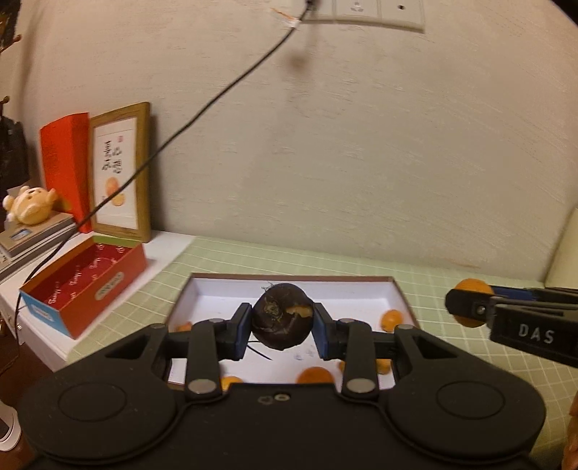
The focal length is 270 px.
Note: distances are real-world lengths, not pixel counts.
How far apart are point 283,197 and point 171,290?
0.296 m

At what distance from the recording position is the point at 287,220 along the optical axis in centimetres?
58.5

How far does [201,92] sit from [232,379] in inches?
21.74

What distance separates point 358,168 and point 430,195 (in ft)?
0.521

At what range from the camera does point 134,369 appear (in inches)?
2.42

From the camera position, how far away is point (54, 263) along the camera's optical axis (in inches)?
15.95

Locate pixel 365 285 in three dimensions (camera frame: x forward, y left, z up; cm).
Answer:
(41.7, -13.1, -6.4)

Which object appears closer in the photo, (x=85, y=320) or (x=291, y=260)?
(x=85, y=320)

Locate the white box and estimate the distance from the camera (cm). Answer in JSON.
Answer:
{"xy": [396, 289], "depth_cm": 38.9}

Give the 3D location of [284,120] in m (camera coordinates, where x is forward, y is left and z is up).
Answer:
(0.494, -0.001, 0.249)

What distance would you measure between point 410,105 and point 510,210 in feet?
1.048

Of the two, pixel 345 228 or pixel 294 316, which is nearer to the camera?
pixel 294 316

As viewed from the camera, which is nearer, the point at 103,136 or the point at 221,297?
the point at 221,297

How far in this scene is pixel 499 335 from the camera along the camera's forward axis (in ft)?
0.336

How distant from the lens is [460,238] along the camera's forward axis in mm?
497

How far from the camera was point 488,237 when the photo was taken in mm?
474

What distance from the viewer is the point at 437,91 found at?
38.9 cm

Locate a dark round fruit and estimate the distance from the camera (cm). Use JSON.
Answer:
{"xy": [282, 316], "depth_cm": 13.8}

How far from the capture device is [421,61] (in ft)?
1.217
